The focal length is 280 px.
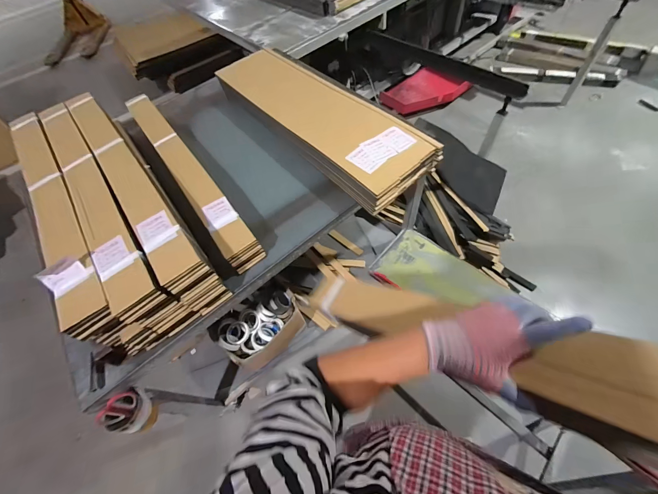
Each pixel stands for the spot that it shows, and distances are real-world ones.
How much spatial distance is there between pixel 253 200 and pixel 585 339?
88.7 centimetres

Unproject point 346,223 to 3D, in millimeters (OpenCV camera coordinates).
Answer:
(101, -136, 1634)

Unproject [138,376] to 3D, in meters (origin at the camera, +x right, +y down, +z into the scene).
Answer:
(-0.486, 0.330, 0.716)

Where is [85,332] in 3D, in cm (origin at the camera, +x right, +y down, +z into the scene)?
(-49.3, 17.3, 56.6)

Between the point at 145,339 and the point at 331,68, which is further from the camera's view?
the point at 331,68

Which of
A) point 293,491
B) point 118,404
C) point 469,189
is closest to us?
point 293,491

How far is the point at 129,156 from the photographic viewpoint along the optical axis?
86.6 cm

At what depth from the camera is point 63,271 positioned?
0.608m

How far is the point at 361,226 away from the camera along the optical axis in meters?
1.635

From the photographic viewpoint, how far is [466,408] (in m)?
1.223

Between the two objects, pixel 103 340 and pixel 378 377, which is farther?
pixel 103 340

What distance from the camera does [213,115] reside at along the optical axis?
4.115 feet

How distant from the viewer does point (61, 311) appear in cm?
55.4

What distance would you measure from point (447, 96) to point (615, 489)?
2.660 meters

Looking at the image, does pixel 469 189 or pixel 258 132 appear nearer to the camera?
pixel 258 132

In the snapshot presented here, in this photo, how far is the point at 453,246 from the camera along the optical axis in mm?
1567

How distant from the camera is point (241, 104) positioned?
1277mm

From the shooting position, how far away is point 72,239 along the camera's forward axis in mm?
666

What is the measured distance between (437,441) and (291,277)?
1.295 metres

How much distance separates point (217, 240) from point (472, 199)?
5.577ft

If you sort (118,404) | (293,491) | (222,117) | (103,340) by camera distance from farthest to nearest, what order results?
(222,117) → (118,404) → (103,340) → (293,491)

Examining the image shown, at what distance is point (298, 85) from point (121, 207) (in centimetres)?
79.5

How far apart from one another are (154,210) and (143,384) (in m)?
0.895
